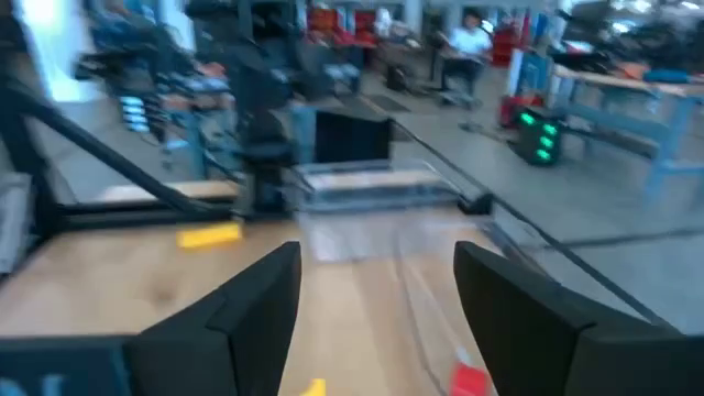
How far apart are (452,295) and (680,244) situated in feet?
7.921

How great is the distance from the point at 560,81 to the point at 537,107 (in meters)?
0.441

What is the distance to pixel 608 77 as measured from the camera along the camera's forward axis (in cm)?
287.9

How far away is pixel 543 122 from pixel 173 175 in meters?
3.089

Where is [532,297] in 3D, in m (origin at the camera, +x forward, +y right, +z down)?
(0.069, 0.036, 0.020)

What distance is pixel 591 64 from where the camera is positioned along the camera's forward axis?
3.218 metres

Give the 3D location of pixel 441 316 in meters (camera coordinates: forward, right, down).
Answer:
(0.429, 0.111, 0.147)

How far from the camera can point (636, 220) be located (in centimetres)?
231.5

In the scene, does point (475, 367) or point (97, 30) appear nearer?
point (475, 367)

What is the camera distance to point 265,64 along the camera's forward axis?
0.377 meters

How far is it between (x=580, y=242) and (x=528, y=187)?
30.51 inches

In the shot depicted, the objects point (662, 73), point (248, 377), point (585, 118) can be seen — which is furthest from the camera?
point (585, 118)

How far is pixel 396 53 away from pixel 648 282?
4.235m

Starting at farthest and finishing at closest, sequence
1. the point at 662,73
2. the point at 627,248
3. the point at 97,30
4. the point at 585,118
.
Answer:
the point at 97,30
the point at 585,118
the point at 662,73
the point at 627,248

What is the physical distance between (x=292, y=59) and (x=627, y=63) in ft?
12.436

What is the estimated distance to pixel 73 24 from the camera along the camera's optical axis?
13.686 feet

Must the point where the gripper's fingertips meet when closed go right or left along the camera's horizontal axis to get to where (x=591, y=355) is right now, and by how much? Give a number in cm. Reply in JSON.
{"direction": "right", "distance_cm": 2.8}

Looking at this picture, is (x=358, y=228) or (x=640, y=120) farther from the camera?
(x=640, y=120)

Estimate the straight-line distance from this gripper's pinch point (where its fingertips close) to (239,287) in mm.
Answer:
50

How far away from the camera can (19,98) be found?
497mm

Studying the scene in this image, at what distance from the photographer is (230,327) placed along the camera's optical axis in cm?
5.7

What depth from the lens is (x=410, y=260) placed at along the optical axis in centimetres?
53.2

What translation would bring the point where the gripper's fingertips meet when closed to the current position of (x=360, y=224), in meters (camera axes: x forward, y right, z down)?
(0.490, 0.006, 0.032)

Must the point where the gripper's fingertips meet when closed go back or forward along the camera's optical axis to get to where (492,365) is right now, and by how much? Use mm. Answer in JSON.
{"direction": "back", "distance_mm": 24}

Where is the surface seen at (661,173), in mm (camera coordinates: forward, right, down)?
(2568, 2272, -157)

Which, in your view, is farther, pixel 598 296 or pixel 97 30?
pixel 97 30

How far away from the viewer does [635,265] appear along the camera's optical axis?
186.4 centimetres
